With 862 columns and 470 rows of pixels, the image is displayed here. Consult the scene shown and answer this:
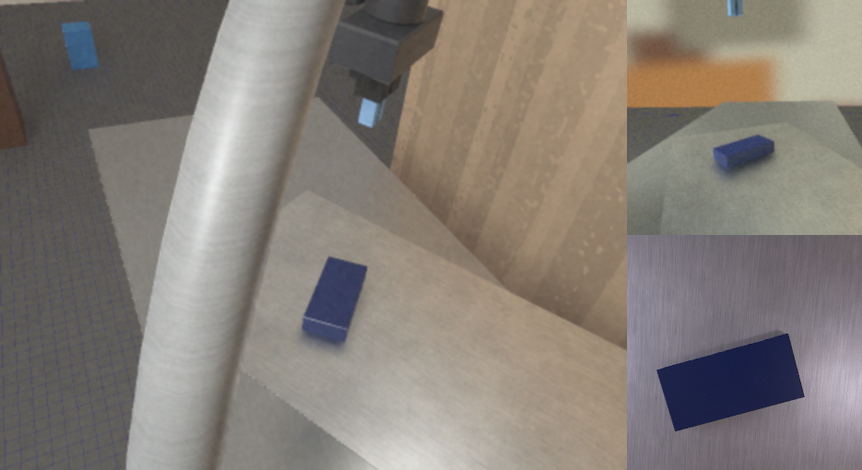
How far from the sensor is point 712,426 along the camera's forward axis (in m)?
0.388

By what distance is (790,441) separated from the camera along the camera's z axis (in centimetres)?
38.7

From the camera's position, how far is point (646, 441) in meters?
0.390

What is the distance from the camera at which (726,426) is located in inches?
15.27

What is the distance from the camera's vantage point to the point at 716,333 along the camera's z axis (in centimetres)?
38.5
